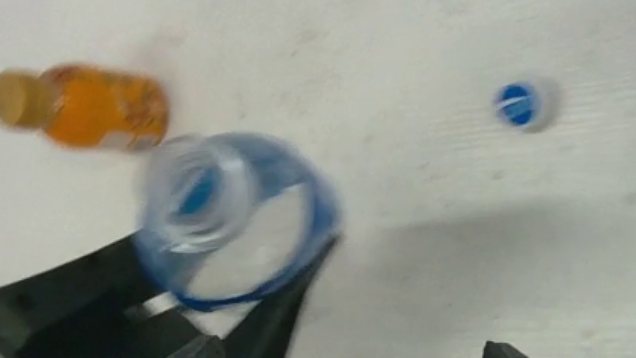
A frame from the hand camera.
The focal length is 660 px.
In the real world, how wide is the blue-labelled bottle? Reply in plain English.
=> From the image, the width of the blue-labelled bottle is estimated at 5.8 cm.
If I'm looking through this camera, how far away is the blue-labelled bottle? Reply in plain English.
=> The blue-labelled bottle appears at a camera distance of 21.1 cm.
